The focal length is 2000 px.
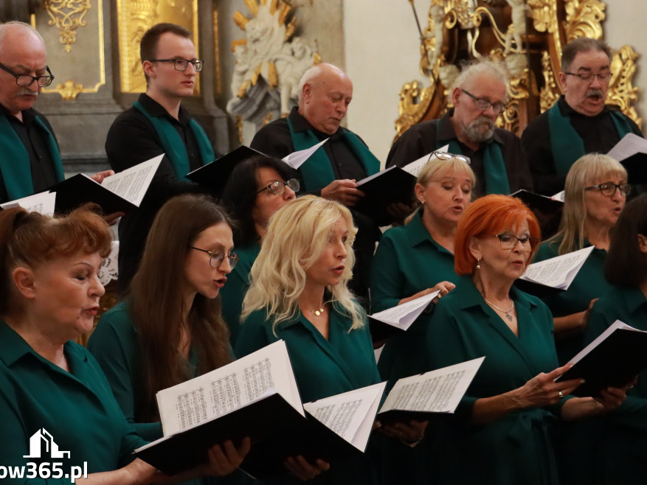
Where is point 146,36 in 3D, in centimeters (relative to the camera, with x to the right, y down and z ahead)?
(-83, -97, 936)

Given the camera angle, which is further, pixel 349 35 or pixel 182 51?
pixel 349 35

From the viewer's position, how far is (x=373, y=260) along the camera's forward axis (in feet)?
26.7

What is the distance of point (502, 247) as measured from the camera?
6900 mm

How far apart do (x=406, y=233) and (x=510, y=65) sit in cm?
702

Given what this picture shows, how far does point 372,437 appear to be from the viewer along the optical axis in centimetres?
694

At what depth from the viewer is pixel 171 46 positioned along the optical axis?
9.20m

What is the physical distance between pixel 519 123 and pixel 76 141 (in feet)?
22.0

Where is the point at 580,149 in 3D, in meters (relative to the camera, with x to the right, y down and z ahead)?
(1.34, -0.48, 10.37)

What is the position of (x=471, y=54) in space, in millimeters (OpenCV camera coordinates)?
(1191, -1514, 16037)

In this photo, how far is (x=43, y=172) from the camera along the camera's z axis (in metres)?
8.45

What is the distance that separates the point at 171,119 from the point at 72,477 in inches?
186

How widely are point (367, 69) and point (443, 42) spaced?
9.96 ft

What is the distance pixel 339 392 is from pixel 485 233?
1010 mm

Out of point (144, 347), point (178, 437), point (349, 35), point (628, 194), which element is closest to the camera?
point (178, 437)

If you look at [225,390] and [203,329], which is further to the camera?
[203,329]

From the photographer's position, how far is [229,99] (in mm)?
22383

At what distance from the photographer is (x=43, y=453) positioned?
4.47m

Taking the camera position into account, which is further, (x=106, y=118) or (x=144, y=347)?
(x=106, y=118)

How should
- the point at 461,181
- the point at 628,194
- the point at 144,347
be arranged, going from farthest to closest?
the point at 628,194, the point at 461,181, the point at 144,347

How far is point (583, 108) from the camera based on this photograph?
1061 centimetres

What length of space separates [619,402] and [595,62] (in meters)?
4.20

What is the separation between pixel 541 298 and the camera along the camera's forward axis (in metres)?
8.41
